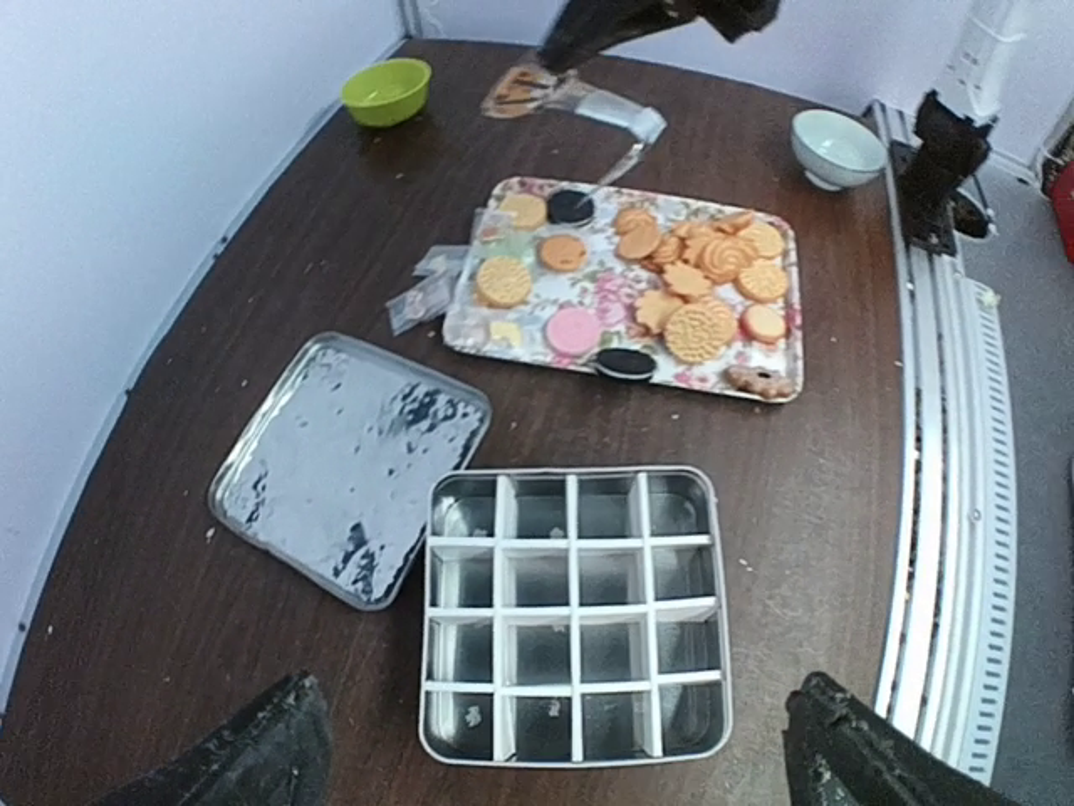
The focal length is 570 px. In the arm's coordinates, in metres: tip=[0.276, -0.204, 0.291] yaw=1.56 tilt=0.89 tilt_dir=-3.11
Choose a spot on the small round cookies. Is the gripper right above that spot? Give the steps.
Small round cookies: at (700, 329)
Going straight down, the gripper lands at: (577, 694)
Error right in the picture: about 0.098 m
Error up in the picture: about 0.262 m
Picture right, in the arm's axes = (cos(yaw), sin(yaw)) = (cos(1.56), sin(1.56)) = (0.011, 1.000)
Picture up, in the arm's axes = (-sin(yaw), cos(yaw)) = (-1.000, 0.011)
Move = error right * picture right + error up * picture up = 0.098 * (0.011, 1.000) + 0.262 * (-1.000, 0.011) = (-0.261, 0.101) m
Goal = tip + move = (0.276, -0.204) + (-0.261, 0.101) = (0.015, -0.103) m
Length of the move = sqrt((-0.261)^2 + 0.101^2) = 0.280 m
Lined up (within 0.02 m)? 0.280 >= 0.02, so no
